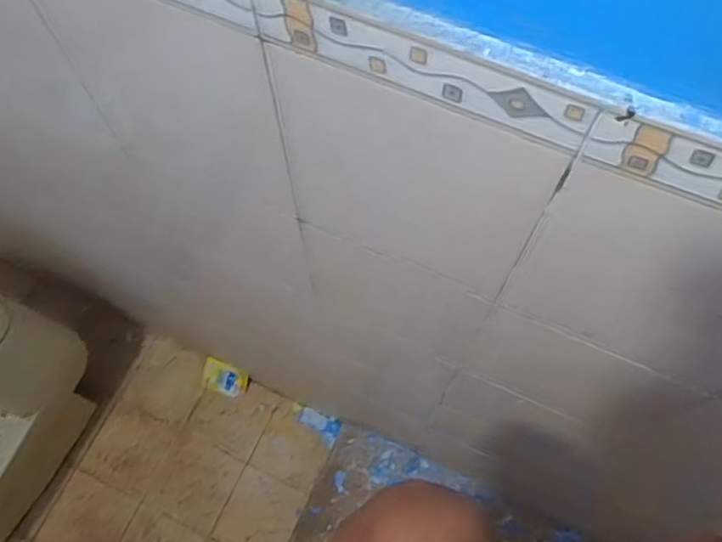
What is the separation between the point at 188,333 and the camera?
6.059 ft

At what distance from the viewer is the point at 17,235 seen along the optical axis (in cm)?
168.8

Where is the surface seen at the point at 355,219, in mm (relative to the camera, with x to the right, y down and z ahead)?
(-15, -144, 1825)

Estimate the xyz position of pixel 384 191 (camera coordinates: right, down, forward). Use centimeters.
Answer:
(6.5, -21.9, 180.1)

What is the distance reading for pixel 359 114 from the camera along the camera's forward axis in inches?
68.32

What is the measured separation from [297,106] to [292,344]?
0.65 m

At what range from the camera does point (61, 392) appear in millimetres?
1414

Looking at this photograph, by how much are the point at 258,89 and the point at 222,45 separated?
13.7 centimetres

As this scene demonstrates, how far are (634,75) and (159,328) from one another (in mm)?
1685

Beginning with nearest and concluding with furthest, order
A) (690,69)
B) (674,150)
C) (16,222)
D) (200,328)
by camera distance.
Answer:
(690,69), (674,150), (16,222), (200,328)

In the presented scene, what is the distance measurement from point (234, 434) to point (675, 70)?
1638mm

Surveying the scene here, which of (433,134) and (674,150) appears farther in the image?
(433,134)

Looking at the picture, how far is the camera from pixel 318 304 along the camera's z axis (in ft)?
6.04

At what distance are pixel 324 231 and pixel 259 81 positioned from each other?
1.431ft

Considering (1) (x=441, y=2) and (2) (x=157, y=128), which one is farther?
(2) (x=157, y=128)

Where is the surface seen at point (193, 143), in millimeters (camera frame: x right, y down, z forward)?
(-457, -348, 1774)

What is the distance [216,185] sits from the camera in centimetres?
182.8

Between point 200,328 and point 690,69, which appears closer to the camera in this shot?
point 690,69

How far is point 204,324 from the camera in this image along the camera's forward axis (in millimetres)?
1852

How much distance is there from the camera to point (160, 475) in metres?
1.71

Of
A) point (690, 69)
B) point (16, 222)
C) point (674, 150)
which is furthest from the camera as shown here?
point (16, 222)

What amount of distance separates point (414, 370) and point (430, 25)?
58.23 inches

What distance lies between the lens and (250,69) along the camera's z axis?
5.586ft
